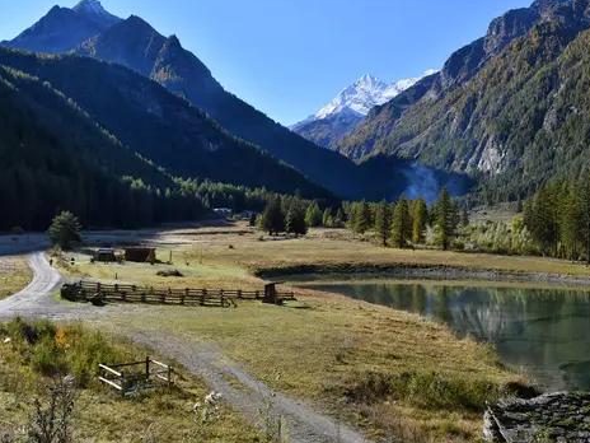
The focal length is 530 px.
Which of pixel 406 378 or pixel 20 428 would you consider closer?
pixel 20 428

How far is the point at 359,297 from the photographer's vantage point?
71846mm

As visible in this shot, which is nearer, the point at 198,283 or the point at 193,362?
the point at 193,362

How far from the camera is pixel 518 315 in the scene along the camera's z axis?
5914 centimetres

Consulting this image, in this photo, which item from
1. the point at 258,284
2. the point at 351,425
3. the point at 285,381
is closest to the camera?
the point at 351,425

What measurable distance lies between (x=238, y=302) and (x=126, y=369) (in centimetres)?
2765

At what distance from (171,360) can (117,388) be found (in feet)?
16.9

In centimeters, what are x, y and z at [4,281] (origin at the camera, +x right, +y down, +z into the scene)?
(-2885, 601, 5434)

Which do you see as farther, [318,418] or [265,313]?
[265,313]

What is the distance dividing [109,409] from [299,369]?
1007 cm

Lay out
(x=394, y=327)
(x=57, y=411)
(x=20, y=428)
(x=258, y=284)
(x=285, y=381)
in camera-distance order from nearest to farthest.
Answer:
(x=20, y=428), (x=57, y=411), (x=285, y=381), (x=394, y=327), (x=258, y=284)

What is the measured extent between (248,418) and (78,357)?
373 inches

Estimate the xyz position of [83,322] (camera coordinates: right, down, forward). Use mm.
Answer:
(-13554, 6492, 34868)

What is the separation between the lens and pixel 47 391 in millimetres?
19576

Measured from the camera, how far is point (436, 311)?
6179 centimetres

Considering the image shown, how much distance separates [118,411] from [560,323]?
4802 centimetres

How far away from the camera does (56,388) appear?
39.2 ft

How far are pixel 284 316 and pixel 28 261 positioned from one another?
48.8m

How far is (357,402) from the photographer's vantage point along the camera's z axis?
2304cm

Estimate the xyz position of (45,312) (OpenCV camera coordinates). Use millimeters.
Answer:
(-17718, 6465, 38721)

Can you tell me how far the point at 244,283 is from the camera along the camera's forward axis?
6742 cm

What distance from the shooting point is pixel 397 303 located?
2636 inches

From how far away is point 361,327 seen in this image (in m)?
40.0
